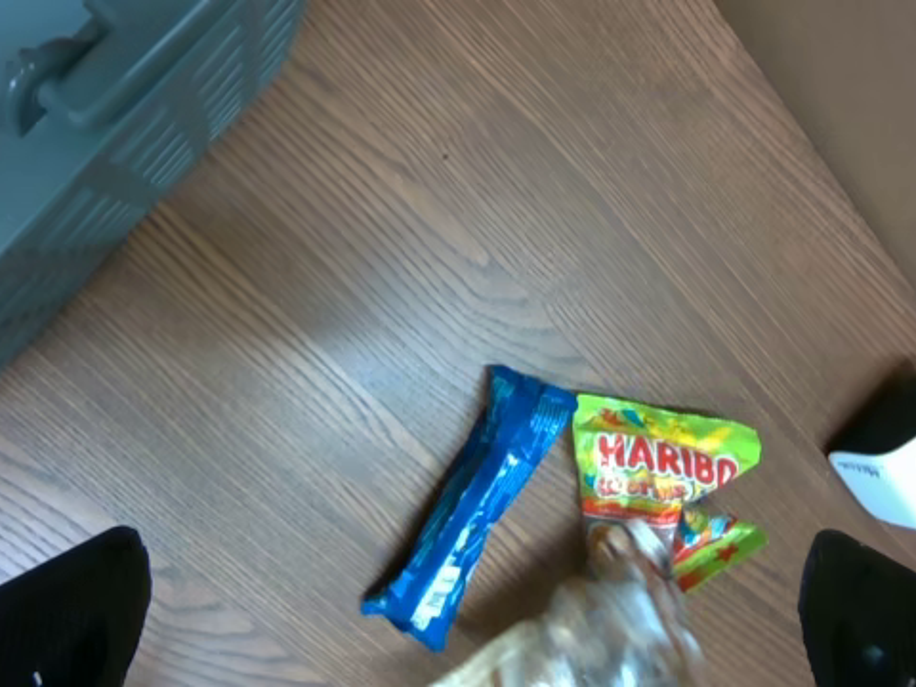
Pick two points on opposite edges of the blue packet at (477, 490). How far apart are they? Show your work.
Actual size ≈ 18.3 cm
Edge pixels: (401, 630), (538, 380)
Size in the image = sqrt((538 - 401)^2 + (630 - 380)^2) = 285 px
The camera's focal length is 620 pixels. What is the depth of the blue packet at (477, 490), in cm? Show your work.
Distance = focal length * actual size / size in the image = 620 * 18.3 / 285 = 39.8 cm
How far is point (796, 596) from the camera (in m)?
0.520
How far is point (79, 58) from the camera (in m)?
0.169
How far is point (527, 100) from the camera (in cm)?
42.1
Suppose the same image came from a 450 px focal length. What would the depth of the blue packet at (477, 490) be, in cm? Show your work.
Distance = focal length * actual size / size in the image = 450 * 18.3 / 285 = 28.9 cm
